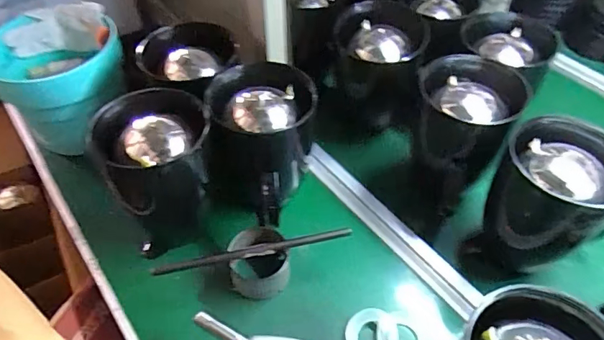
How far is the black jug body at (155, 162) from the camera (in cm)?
58.0
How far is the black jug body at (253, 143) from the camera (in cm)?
60.8
